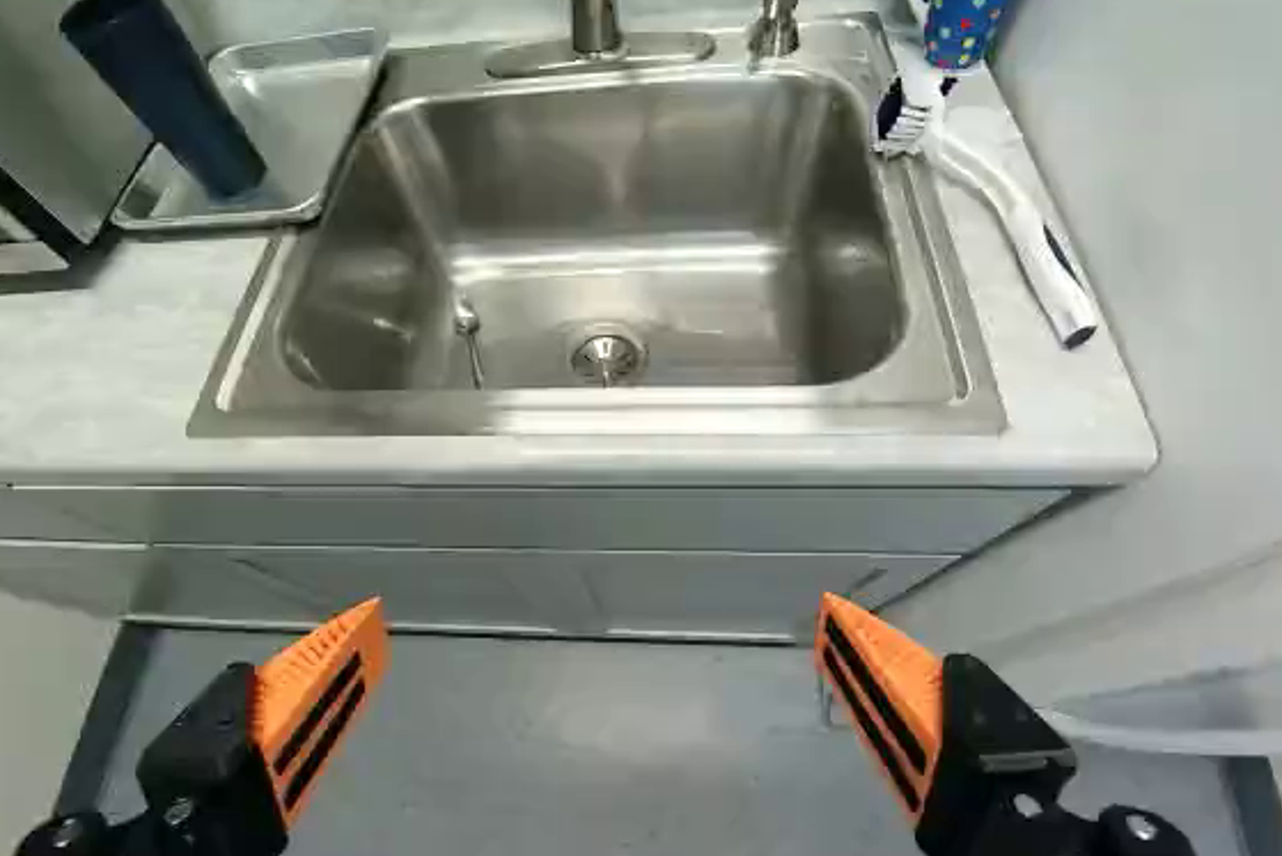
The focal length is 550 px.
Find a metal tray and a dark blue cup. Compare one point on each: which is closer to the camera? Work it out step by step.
Metal tray: pixel (340, 120), depth ≈ 62.2 cm
Dark blue cup: pixel (163, 86), depth ≈ 47.9 cm
Comparison: 47.9 < 62.2
Closer to the camera: dark blue cup
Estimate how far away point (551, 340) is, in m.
0.74
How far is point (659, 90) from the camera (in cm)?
60.9
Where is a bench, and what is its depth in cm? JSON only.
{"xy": [49, 384], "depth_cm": 50.0}
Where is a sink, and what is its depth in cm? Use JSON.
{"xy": [624, 189], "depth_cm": 70.6}
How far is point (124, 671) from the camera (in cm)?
123.6
